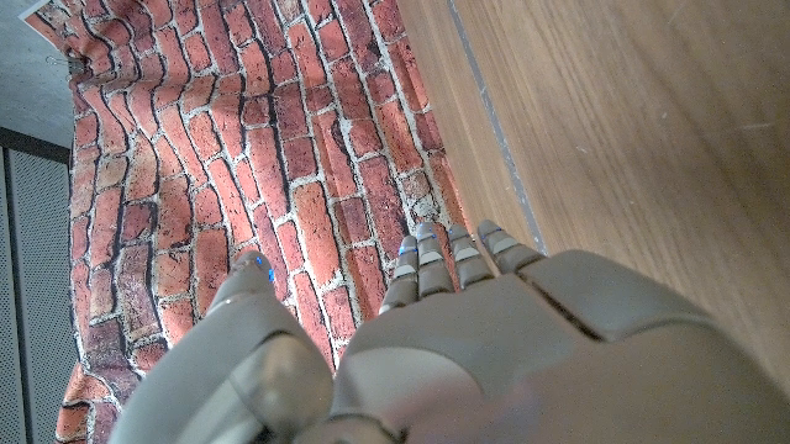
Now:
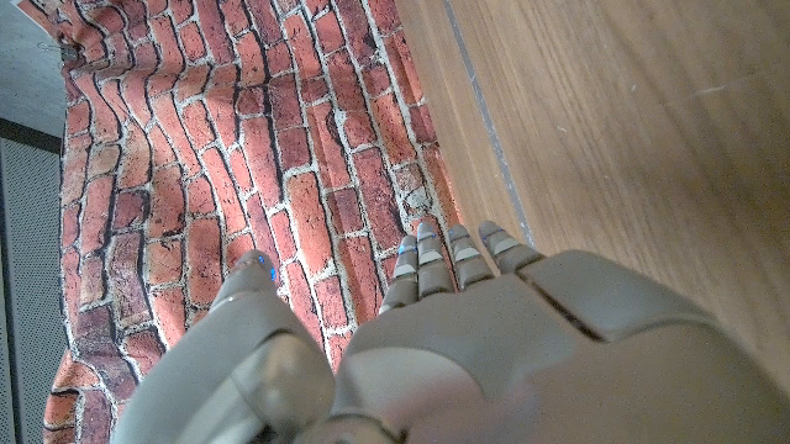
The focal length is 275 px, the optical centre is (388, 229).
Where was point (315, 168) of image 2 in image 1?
[321, 178]
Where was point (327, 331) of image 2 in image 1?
[336, 342]
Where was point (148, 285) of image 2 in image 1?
[157, 297]
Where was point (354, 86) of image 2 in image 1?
[359, 94]
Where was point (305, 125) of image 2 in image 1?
[311, 134]
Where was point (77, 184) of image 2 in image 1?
[85, 196]
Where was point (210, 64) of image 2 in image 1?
[215, 74]
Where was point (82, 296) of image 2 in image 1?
[91, 309]
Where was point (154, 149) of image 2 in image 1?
[161, 161]
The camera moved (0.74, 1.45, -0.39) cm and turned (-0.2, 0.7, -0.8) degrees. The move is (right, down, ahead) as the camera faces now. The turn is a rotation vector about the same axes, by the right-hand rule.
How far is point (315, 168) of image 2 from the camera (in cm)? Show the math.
Match in image 1: (321, 178)
Lens distortion: small
With the camera's turn undone = (321, 178) rotated by (0.2, -0.7, 0.8) degrees = (318, 176)
Parallax in y = 176 - 168 = 8 px, too small to triangulate
Depth ≈ 54.3 cm
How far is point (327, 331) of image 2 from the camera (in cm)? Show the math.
Match in image 1: (336, 342)
Lens distortion: small, but non-square pixels can throw off triangulation
Depth ≈ 48.4 cm
